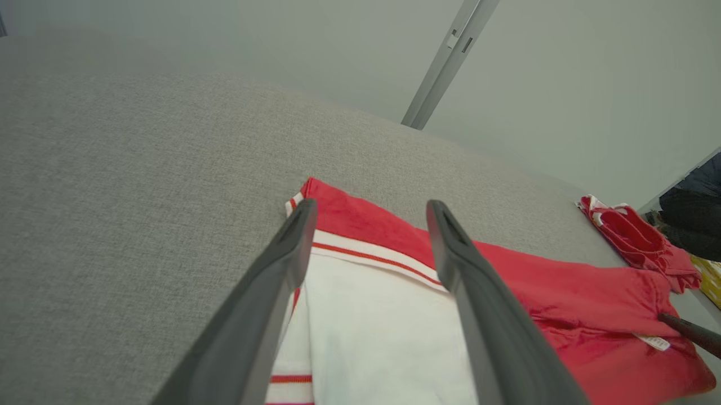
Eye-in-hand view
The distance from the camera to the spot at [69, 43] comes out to 11.6 inches.
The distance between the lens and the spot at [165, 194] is 7.6 inches.
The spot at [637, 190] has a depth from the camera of 39.2 inches.
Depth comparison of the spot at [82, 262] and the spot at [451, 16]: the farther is the spot at [451, 16].
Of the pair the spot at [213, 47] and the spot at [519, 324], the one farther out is the spot at [213, 47].
